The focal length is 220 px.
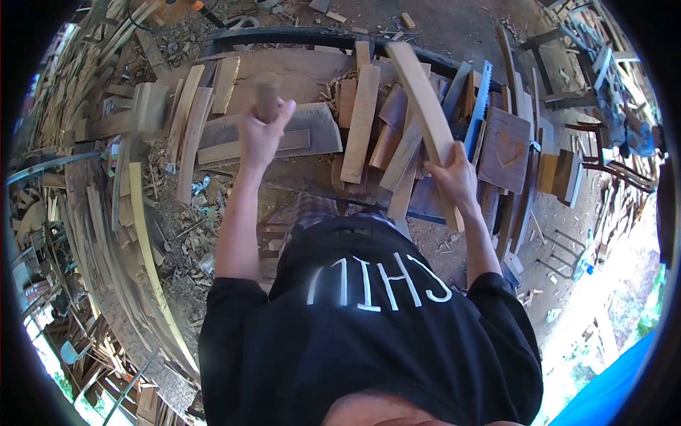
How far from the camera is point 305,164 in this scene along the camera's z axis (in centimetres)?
62.0

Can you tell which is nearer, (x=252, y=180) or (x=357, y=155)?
(x=252, y=180)

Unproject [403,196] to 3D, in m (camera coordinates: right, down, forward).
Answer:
(0.154, -0.043, 0.518)

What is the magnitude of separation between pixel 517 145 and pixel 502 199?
0.188 m

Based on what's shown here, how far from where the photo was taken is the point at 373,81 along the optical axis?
1.582 feet

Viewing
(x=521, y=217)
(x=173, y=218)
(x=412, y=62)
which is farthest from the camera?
(x=173, y=218)

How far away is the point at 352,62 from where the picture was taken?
0.500 metres

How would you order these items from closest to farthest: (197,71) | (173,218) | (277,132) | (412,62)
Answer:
1. (277,132)
2. (412,62)
3. (197,71)
4. (173,218)

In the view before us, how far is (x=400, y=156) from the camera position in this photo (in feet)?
1.599

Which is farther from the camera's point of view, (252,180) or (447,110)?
(447,110)

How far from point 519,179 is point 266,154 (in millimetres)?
651

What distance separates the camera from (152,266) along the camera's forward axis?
143.0 centimetres

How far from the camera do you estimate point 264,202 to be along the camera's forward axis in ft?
4.259

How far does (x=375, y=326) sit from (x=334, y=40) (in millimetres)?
711

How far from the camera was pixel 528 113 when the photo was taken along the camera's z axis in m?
0.473

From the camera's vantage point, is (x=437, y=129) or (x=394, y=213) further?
(x=394, y=213)

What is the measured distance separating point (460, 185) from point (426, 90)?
193 millimetres

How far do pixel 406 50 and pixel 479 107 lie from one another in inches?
11.11

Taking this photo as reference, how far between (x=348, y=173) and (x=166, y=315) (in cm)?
256.5

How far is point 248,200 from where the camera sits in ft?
0.959

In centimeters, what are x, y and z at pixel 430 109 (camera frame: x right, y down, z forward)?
(17.1, -19.8, 35.6)

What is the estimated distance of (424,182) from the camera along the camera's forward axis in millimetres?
552

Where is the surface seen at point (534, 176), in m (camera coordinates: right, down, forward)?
(0.657, -0.126, 0.517)
